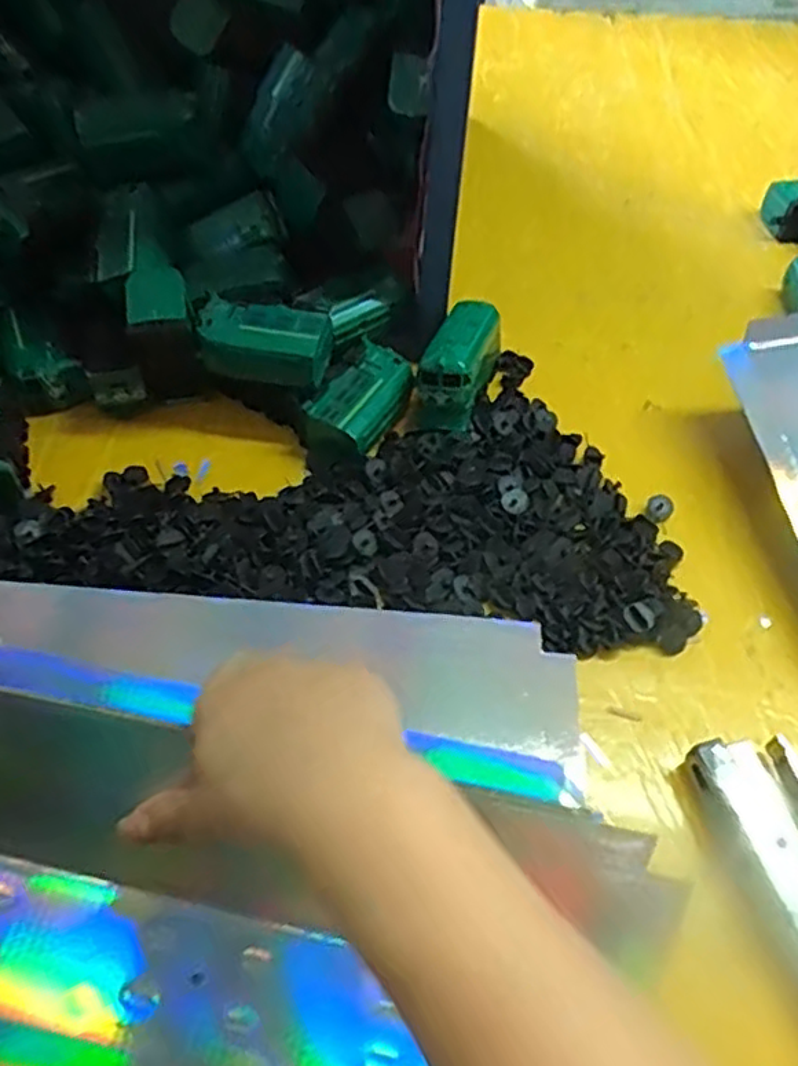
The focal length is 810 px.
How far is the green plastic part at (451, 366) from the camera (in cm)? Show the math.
Opposite edges: (487, 303), (425, 430)
Actual size ≈ 10.5 cm
Size in the image = sqrt((487 - 425)^2 + (430 - 303)^2) = 141 px
Depth = focal length * actual size / size in the image = 810 * 10.5 / 141 = 60.3 cm
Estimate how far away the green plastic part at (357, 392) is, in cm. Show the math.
Opposite edges: (403, 357), (310, 452)
Actual size ≈ 9.7 cm
Size in the image = sqrt((403 - 310)^2 + (452 - 357)^2) = 133 px
Depth = focal length * actual size / size in the image = 810 * 9.7 / 133 = 59.1 cm
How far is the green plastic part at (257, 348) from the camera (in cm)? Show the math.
Opposite edges: (197, 332), (332, 349)
Actual size ≈ 9.6 cm
Size in the image = sqrt((332 - 197)^2 + (349 - 332)^2) = 136 px
Depth = focal length * actual size / size in the image = 810 * 9.6 / 136 = 57.2 cm
